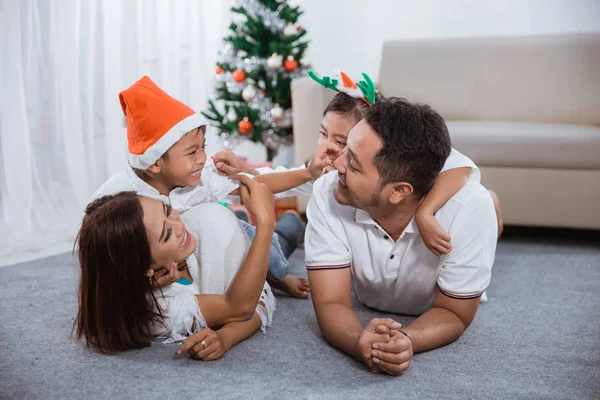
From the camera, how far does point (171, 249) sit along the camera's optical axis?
1.52 meters

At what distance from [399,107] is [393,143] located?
0.10m

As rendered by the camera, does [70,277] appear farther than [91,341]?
Yes

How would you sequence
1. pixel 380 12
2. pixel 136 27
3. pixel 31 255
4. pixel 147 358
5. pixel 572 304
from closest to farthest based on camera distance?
pixel 147 358 → pixel 572 304 → pixel 31 255 → pixel 136 27 → pixel 380 12

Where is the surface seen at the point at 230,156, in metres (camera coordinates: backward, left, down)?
(-1.91, 0.21, -0.13)

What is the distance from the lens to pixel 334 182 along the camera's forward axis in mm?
1645

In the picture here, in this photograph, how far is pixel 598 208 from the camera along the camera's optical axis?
2721 millimetres

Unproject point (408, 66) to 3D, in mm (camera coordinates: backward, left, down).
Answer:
(-3500, -599, -737)

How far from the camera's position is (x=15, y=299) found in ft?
6.40

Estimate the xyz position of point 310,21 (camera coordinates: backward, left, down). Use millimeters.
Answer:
(-4484, -74, -1262)

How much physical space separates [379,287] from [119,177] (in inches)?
30.8

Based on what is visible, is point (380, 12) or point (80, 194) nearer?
point (80, 194)

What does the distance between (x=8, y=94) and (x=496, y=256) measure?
83.6 inches

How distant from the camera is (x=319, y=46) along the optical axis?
14.8ft

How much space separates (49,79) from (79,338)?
1.61 metres

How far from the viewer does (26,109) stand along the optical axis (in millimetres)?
2719

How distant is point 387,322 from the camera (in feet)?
4.38

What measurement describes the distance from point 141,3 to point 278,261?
6.43 feet

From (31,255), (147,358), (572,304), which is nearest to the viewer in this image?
(147,358)

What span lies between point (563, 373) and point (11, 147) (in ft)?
7.48

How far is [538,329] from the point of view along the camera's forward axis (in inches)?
67.3

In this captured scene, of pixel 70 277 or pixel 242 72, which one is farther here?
pixel 242 72

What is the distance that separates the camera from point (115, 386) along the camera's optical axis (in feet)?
4.35
